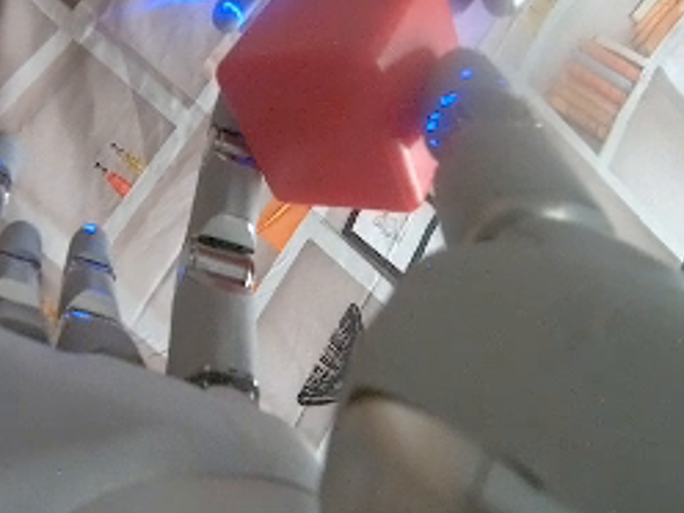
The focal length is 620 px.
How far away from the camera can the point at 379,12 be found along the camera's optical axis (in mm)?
137

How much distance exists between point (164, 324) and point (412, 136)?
0.480m

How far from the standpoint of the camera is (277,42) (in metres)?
0.142

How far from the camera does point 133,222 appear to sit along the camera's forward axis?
0.571 meters

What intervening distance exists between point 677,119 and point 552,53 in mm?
209

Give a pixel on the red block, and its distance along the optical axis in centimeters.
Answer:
(343, 81), 13.5 centimeters

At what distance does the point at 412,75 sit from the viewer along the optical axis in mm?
139

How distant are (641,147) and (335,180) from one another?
844 mm

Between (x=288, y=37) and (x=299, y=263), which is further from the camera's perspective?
(x=299, y=263)

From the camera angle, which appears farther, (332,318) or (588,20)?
(588,20)

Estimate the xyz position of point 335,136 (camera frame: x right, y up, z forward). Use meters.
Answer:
(-0.003, 0.026, 0.145)

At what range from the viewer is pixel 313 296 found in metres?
0.654

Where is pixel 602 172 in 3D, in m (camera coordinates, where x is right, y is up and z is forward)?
(0.315, 0.102, 0.867)

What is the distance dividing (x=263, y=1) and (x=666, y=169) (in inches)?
31.22

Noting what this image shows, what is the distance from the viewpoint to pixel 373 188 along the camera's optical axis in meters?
0.152

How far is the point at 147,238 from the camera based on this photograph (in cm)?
57.6

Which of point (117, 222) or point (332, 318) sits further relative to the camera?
point (332, 318)

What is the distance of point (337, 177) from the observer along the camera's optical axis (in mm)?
153
